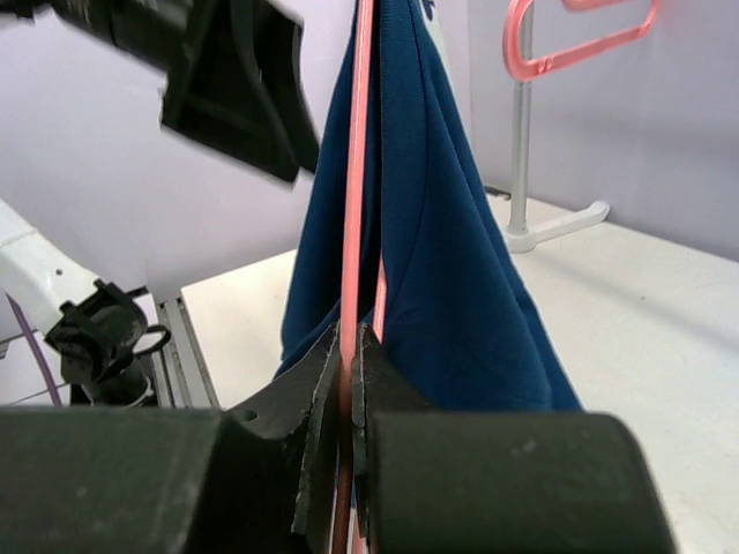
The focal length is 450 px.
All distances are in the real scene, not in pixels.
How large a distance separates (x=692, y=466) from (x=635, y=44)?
0.597 metres

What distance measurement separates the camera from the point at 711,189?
0.643 m

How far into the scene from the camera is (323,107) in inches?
33.20

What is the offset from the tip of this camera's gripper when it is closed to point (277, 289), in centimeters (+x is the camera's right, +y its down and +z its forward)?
(-14.8, -0.8, 60.8)

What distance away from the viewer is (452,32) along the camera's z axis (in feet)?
2.959

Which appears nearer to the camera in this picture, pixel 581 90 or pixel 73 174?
pixel 73 174

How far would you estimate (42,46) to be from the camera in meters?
0.623

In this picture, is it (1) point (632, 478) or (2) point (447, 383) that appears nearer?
(1) point (632, 478)

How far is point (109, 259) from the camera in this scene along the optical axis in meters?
0.769

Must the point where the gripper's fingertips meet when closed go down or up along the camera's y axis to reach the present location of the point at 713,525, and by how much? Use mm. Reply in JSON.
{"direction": "down", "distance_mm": 164}

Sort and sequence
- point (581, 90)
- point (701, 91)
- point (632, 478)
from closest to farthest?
point (632, 478) < point (701, 91) < point (581, 90)

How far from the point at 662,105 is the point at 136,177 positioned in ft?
2.713

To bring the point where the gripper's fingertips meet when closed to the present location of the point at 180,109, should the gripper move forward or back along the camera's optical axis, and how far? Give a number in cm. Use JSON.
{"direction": "forward", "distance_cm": 12.6}

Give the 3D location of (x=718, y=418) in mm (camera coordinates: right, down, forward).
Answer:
(323, 125, 413)

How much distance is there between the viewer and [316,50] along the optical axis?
2.621 ft

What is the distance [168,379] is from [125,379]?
9.6 centimetres

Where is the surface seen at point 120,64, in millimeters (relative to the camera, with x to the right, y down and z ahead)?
(-374, -330, 671)

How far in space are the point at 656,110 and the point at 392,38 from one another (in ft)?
2.332

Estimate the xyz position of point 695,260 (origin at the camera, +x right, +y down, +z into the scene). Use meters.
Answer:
(0.473, -0.034, 0.650)

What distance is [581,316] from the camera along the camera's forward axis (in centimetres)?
57.7

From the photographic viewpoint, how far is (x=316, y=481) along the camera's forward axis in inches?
2.17

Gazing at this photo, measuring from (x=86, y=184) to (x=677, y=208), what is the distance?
0.929 meters

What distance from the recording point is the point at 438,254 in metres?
0.157

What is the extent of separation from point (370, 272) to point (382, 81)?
0.062m

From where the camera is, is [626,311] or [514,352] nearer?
[514,352]

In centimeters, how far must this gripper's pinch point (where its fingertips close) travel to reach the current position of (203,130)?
20.4

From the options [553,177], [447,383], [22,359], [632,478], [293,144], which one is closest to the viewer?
[632,478]
